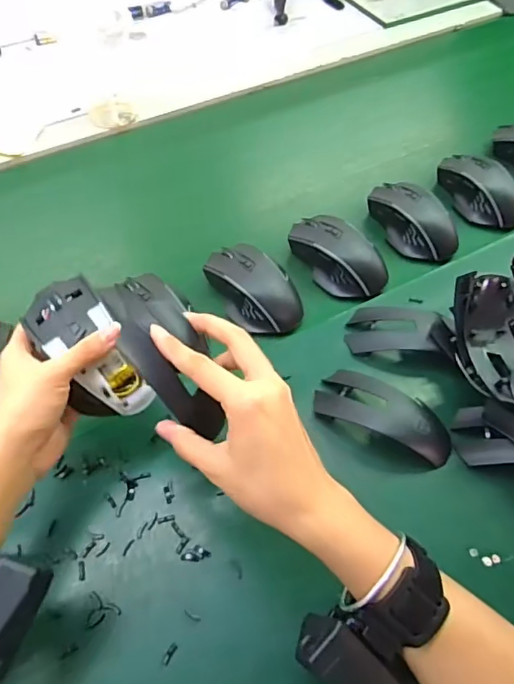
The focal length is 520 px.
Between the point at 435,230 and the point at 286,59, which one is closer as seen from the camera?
the point at 435,230

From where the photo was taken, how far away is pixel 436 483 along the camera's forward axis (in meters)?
0.420

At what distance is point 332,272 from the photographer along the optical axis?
0.537 metres

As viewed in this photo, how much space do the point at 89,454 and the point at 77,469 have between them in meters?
0.015

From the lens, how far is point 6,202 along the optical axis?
0.792 metres

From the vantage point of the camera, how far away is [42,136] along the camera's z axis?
66.4cm

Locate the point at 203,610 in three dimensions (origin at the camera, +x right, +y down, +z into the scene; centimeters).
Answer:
(-3.8, 19.3, 36.9)

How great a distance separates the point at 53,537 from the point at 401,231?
0.455 metres

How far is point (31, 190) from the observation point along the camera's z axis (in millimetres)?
805

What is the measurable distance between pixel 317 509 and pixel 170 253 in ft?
2.180

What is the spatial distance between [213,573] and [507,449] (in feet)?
0.825

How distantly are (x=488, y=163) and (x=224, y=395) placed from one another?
1.578 ft

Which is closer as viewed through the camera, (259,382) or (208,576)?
(259,382)

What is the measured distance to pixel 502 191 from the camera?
586 mm

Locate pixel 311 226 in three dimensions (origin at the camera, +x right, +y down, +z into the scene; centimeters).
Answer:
(5.9, -12.5, 55.6)

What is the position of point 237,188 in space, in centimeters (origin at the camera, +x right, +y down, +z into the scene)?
(-3.1, -25.1, 84.3)

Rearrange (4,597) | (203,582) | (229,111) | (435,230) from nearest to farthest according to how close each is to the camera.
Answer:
(4,597), (203,582), (435,230), (229,111)

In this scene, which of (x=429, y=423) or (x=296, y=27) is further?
(x=296, y=27)

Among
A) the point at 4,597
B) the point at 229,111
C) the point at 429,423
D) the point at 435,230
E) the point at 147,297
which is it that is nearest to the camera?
the point at 4,597

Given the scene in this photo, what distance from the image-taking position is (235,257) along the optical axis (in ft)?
1.716

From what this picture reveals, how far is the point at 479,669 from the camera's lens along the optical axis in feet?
1.011

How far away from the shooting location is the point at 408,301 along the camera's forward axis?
532 mm

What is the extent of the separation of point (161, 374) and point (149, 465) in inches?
4.83
